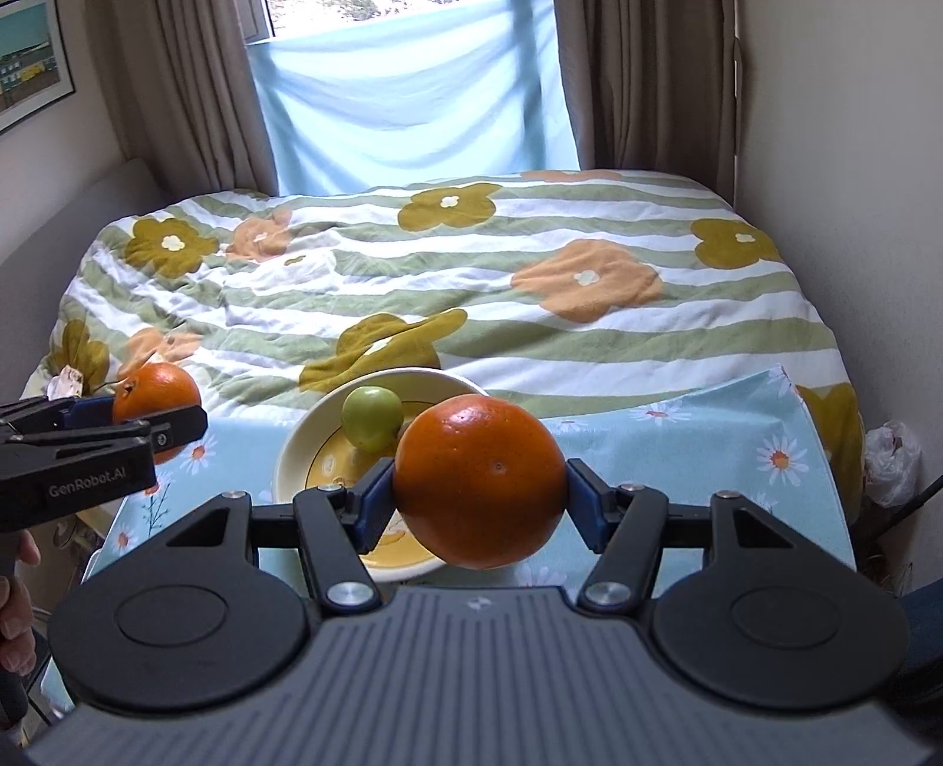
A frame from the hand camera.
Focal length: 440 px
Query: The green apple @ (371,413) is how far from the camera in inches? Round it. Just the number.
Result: 14
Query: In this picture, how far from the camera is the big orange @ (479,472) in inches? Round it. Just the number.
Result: 5
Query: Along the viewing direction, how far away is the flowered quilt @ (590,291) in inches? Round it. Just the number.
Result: 31
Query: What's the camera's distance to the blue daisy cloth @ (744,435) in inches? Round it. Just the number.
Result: 13
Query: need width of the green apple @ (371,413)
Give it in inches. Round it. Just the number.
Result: 2
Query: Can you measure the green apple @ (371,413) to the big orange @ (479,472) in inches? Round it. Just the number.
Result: 10
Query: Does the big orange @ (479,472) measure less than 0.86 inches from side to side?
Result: nope
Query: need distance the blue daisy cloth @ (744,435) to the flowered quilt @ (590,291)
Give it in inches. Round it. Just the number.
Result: 20
